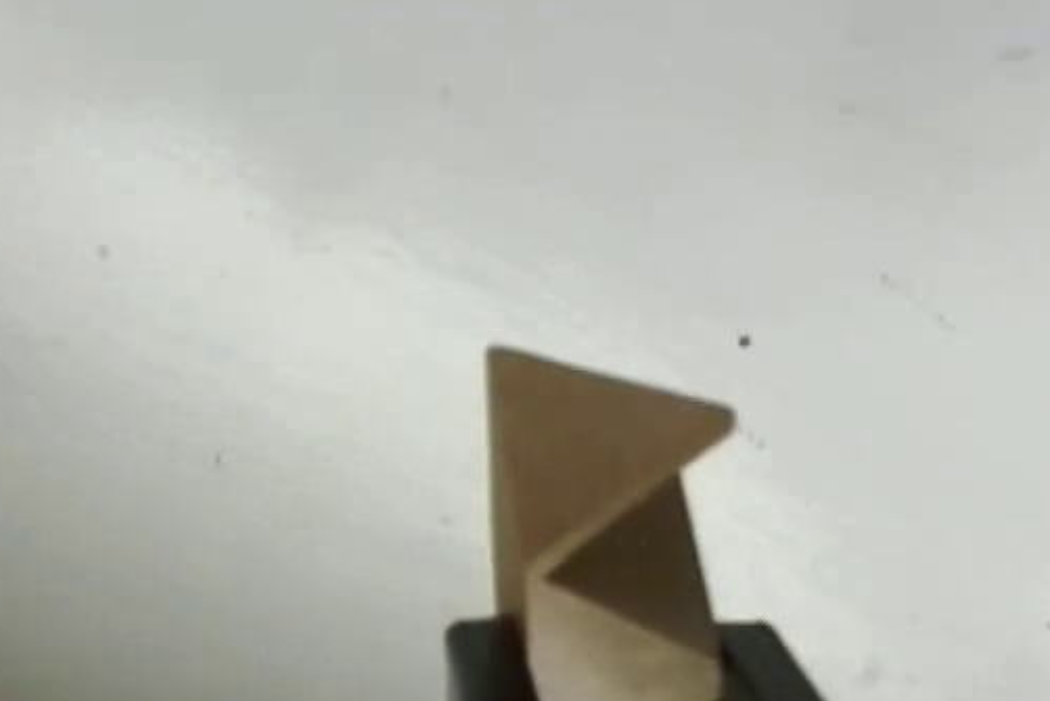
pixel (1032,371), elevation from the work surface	0.0 cm.
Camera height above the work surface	25.3 cm.
